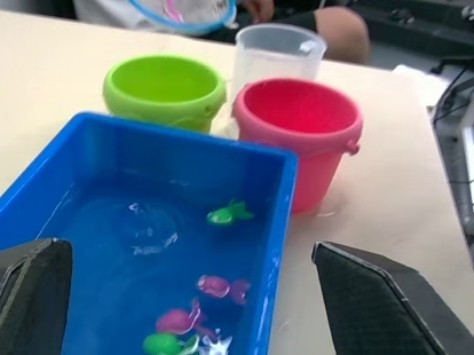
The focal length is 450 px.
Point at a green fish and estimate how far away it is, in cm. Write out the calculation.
Location: (235, 212)
Edge pixels: (207, 219), (245, 209)
Apparent size = √((245 - 207)² + (219 - 209)²) = 39 px
True size ≈ 3.4 cm
Distance from the camera = focal length · true size / apparent size = 450 · 3.4 / 39 = 39.2 cm
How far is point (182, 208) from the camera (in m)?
0.396
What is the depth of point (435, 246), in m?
0.398
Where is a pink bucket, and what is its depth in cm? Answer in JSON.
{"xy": [307, 118], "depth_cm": 43.3}
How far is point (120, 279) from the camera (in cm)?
33.1
